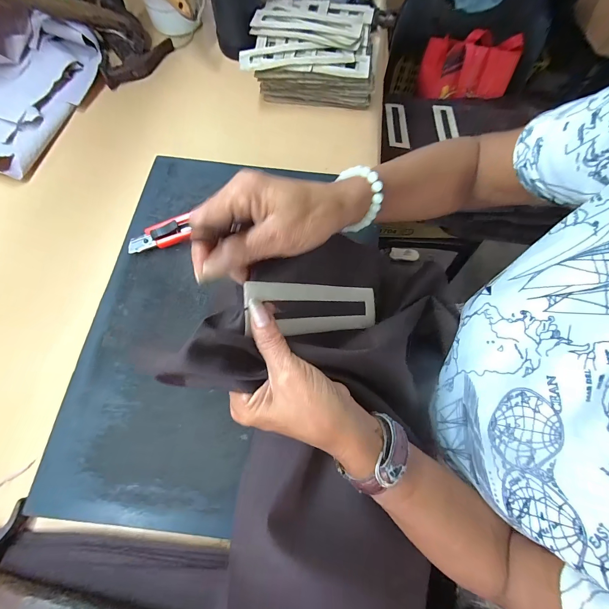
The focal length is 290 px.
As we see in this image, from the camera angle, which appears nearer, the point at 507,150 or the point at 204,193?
the point at 507,150

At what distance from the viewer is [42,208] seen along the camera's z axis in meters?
0.472

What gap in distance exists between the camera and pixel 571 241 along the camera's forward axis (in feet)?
0.674

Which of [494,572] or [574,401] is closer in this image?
[574,401]

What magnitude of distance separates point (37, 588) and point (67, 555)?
23mm

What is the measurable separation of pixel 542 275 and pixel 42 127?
2.008 feet

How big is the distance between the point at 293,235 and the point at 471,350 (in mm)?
181

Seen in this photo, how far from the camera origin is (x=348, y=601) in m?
0.236

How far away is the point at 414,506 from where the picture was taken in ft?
0.693

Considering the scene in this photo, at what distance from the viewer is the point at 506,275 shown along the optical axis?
0.244 m

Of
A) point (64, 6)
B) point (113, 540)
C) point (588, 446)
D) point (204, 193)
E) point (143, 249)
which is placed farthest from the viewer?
point (64, 6)

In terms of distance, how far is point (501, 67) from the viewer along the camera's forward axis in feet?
2.399

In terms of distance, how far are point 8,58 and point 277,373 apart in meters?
0.603

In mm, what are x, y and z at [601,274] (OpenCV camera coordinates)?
(176, -18, 174)

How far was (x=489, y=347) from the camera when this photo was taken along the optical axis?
0.770 feet

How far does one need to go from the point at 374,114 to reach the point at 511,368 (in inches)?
16.41

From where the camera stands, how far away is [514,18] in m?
0.680

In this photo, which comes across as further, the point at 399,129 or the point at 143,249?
the point at 399,129

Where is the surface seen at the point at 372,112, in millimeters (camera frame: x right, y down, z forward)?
(105, -294, 451)

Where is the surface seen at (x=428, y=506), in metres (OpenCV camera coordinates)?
(0.090, 0.146, 0.213)

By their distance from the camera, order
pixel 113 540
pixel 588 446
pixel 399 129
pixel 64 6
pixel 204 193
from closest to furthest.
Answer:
pixel 588 446
pixel 113 540
pixel 204 193
pixel 64 6
pixel 399 129

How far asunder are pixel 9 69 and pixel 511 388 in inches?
28.52

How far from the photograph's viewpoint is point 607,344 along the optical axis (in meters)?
0.163
